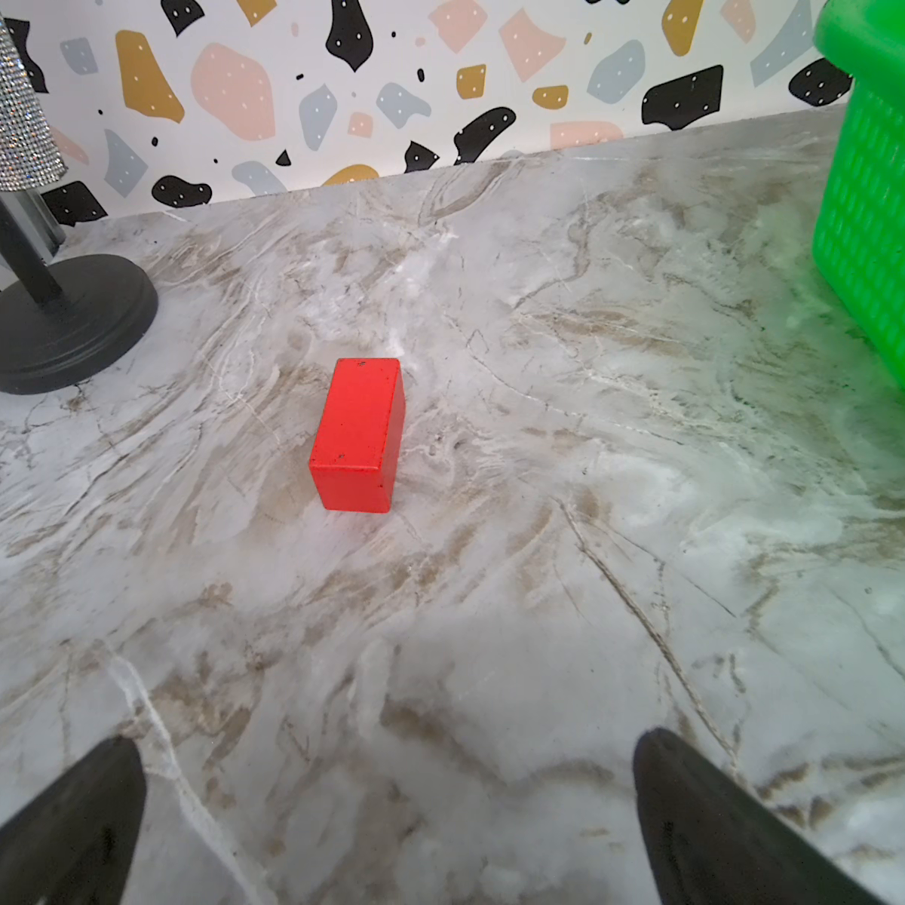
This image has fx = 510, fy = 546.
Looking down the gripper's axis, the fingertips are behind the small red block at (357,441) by 116 mm.
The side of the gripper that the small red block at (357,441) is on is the left.
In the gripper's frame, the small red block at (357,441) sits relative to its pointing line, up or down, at 9 mm up.
